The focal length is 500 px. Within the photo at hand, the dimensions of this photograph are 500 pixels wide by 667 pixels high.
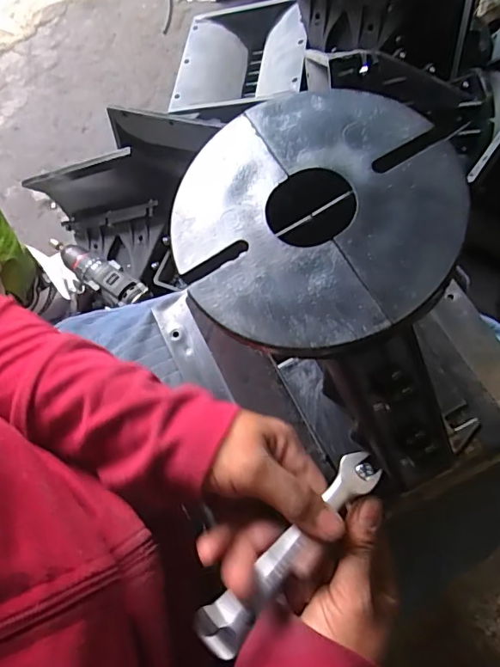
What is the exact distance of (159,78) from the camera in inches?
46.13

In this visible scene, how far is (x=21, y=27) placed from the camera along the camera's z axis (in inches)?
50.62

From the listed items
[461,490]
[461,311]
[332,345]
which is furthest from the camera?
[461,311]

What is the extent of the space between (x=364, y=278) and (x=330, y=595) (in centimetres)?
19.3

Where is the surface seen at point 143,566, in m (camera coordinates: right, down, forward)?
(-0.059, 0.129, 0.276)

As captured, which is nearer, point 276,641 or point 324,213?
point 324,213

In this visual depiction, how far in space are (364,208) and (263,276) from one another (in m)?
0.05

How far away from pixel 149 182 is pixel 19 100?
64.5 cm

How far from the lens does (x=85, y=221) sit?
875 mm

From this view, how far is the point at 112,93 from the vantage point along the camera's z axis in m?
1.18

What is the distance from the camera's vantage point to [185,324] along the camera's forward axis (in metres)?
0.43

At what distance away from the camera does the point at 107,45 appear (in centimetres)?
122.5

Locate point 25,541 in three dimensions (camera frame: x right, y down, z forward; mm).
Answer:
(-91, 84, 202)

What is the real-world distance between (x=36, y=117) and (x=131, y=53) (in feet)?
0.92

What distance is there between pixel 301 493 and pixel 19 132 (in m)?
1.15

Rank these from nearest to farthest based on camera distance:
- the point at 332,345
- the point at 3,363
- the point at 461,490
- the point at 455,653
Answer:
the point at 332,345, the point at 3,363, the point at 461,490, the point at 455,653

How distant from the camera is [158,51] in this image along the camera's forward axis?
1192mm

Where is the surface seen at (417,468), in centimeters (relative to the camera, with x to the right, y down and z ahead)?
(8.9, 7.1, 26.5)

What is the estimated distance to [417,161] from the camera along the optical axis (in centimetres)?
19.8

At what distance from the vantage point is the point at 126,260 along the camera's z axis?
0.85m

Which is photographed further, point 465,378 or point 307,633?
point 465,378

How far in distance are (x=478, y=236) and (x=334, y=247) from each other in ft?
2.24

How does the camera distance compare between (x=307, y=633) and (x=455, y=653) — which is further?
(x=455, y=653)
